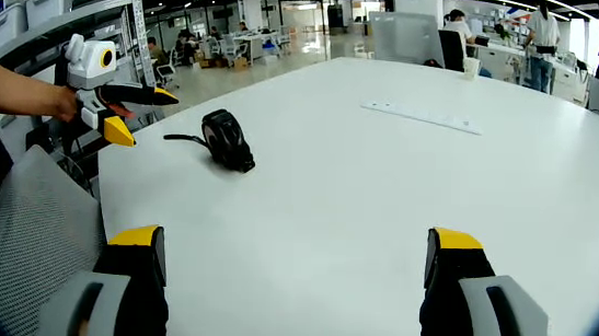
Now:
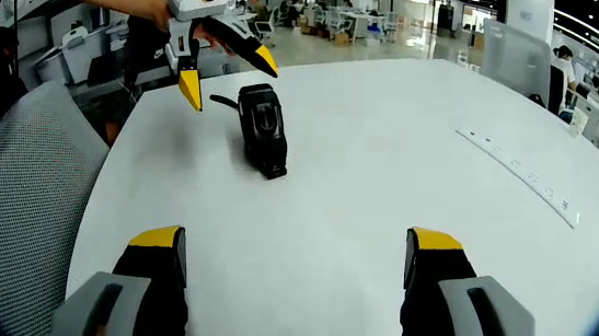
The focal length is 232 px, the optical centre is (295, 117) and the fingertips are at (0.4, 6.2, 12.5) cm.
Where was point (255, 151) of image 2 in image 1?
[229, 157]
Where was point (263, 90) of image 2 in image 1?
[223, 113]
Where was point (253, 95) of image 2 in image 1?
[217, 118]
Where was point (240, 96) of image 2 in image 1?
[204, 123]
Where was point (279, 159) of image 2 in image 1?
[248, 156]
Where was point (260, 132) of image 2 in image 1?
[230, 141]
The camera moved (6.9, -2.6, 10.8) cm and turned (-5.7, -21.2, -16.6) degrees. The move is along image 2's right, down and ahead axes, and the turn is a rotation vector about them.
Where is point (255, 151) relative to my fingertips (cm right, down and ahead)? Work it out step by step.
In image 1: (229, 157)
Lens distortion: small
With the camera's turn undone = (229, 157) rotated by (5.7, 21.2, 16.6) degrees = (311, 125)
Shift in x = 311 - 255 = 56 px
Pixels from centre = 311 - 295 = 16 px
Depth = (focal length * move right - pixels from centre * move ahead) / shift = (232 * 6.9 - 16 * 10.8) / 56 = (1600.8 - 172.8) / 56 = 1428 / 56 = 25.5 cm
Right of the camera: about -4.5 cm
Down from the camera: about 3.9 cm
From the fingertips = (right, down, depth) - fingertips = (-4.5, 3.9, 25.5) - (0.4, 6.2, 12.5) = (-4.9, -2.3, 13.0) cm
Would closing now pinch that exact spot? no
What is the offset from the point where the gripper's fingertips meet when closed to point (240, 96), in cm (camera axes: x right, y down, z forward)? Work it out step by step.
In image 1: (204, 123)
Lens distortion: small
With the camera's turn undone = (204, 123) rotated by (5.7, 21.2, 16.6) degrees = (298, 88)
Shift in x = 298 - 240 = 58 px
Pixels from centre = 298 - 295 = 3 px
Depth = (focal length * move right - pixels from centre * move ahead) / shift = (232 * 6.9 - 3 * 10.8) / 58 = (1600.8 - 32.4) / 58 = 1568.4 / 58 = 27.0 cm
Right of the camera: about -6.6 cm
Down from the camera: about -2.4 cm
From the fingertips = (right, down, depth) - fingertips = (-6.6, -2.4, 27.0) - (0.4, 6.2, 12.5) = (-7.0, -8.6, 14.5) cm
Would closing now pinch that exact spot? no
